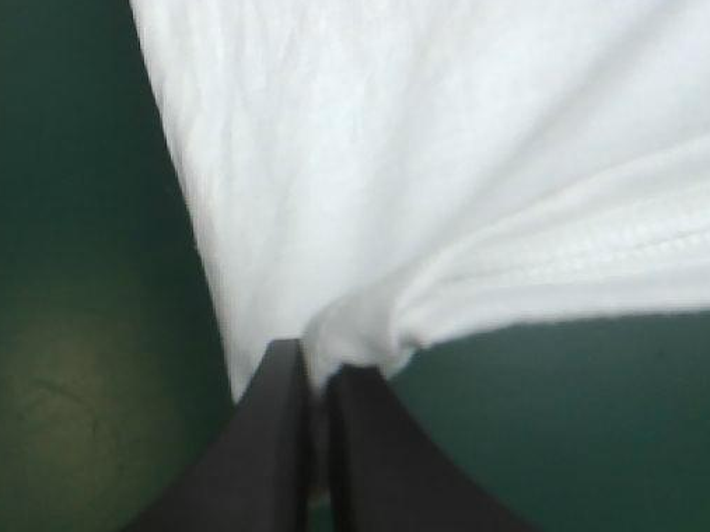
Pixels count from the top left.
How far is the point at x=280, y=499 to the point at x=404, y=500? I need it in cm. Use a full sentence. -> The point at x=280, y=499 and the point at x=404, y=500 are 1.3 cm apart.
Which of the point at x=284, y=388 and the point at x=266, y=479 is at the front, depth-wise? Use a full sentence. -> Comparing how far the point at x=284, y=388 and the point at x=266, y=479 are from the camera, the nearer is the point at x=266, y=479.
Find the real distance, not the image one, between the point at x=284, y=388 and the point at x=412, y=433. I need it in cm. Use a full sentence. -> Going straight from the point at x=284, y=388 to the point at x=412, y=433 covers 2.0 cm.
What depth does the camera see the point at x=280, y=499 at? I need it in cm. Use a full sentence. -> From the viewpoint of this photo, the point at x=280, y=499 is 7.6 cm away.
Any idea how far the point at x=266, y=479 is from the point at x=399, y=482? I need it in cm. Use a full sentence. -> A straight line from the point at x=266, y=479 to the point at x=399, y=482 would be 1.4 cm long.
